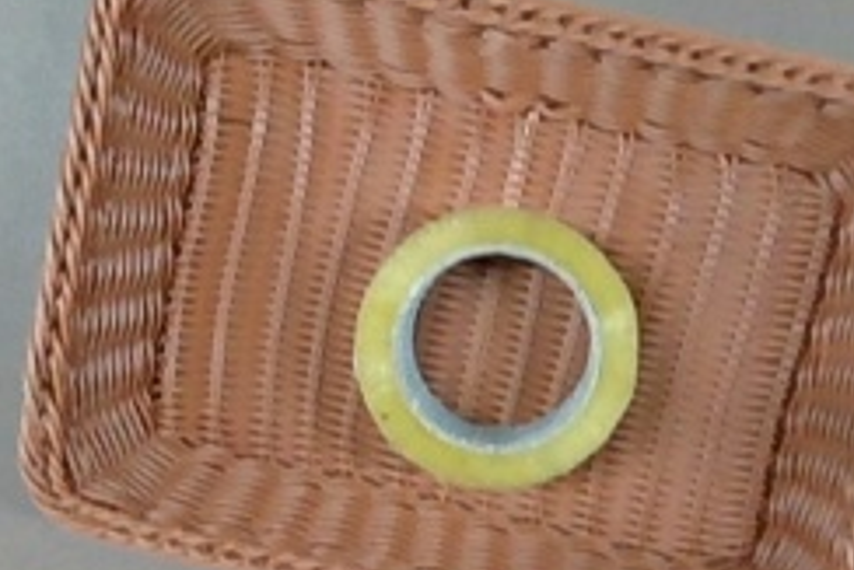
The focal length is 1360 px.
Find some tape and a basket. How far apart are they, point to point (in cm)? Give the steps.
Tape: pixel (383, 358), depth ≈ 54.0 cm
Basket: pixel (103, 278), depth ≈ 55.7 cm
Difference across the image ≈ 12.1 cm
Depth difference = 55.7 − 54.0 = 1.7 cm
Total distance = √(difference across the image² + depth difference²) = √(12.1² + 1.7²) = 12.2 cm
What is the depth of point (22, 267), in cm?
59.6
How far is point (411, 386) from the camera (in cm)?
54.7
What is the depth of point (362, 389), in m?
0.60
